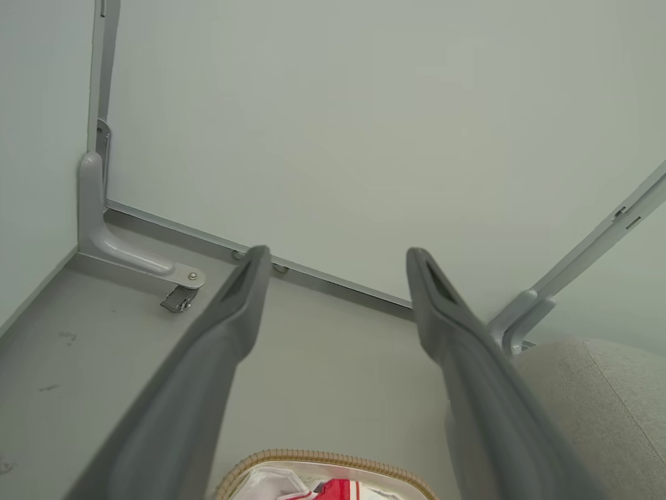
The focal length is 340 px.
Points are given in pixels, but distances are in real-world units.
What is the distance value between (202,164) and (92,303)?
30.8 cm

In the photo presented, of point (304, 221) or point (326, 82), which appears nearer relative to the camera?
point (326, 82)

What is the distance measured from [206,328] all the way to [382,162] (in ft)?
1.878

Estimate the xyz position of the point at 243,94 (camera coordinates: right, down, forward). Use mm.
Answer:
(-143, -250, 526)

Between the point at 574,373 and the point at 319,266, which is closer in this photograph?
the point at 574,373

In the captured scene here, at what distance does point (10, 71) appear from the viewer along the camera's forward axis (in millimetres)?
275

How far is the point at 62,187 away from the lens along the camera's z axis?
16.91 inches

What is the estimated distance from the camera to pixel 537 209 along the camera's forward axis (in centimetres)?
67.7

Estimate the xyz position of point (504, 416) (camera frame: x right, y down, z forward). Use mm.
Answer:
(30, 29, 59)

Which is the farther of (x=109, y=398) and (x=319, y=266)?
(x=319, y=266)

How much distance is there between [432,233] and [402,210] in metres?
0.091

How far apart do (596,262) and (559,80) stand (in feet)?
1.515

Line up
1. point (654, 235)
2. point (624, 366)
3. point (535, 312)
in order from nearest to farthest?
point (624, 366) → point (654, 235) → point (535, 312)

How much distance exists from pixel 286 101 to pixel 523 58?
0.372m

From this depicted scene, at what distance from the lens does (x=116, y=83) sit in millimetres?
509

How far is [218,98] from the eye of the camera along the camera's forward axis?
0.529 meters

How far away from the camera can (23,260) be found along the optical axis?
406 millimetres

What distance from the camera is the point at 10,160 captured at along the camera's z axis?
318mm

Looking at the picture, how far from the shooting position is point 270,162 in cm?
60.1

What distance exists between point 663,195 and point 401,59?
622 millimetres

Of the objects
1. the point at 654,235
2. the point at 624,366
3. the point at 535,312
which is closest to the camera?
the point at 624,366

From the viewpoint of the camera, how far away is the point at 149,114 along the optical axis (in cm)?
54.2

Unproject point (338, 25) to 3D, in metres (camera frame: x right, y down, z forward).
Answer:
(0.008, -0.324, 0.469)
